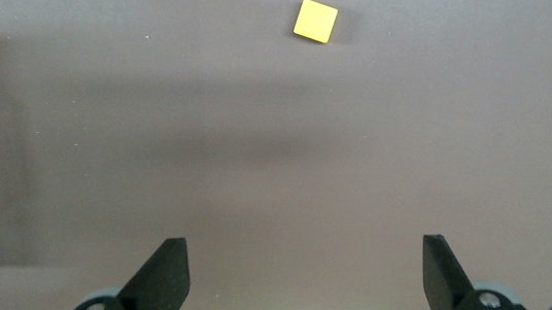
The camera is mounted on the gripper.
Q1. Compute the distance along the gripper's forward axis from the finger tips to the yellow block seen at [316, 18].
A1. roughly 42.9 cm

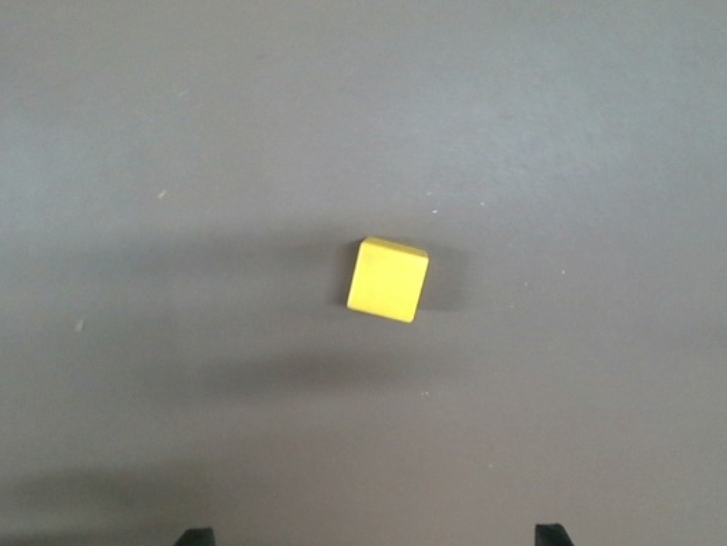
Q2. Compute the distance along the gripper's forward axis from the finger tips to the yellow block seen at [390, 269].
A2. roughly 24.3 cm

